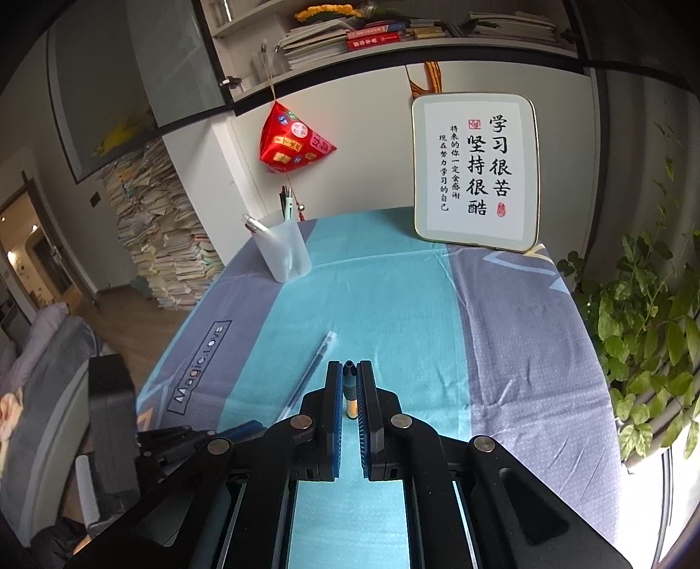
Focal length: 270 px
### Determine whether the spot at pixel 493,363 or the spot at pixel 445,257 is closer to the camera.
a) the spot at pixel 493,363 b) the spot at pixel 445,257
a)

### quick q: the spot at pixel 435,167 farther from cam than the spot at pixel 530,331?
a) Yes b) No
a)

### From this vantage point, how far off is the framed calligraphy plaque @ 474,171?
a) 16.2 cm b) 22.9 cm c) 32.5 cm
c)

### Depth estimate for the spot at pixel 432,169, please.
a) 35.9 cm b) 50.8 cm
a)

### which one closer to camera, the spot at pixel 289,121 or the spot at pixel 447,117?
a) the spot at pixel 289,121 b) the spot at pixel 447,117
b)

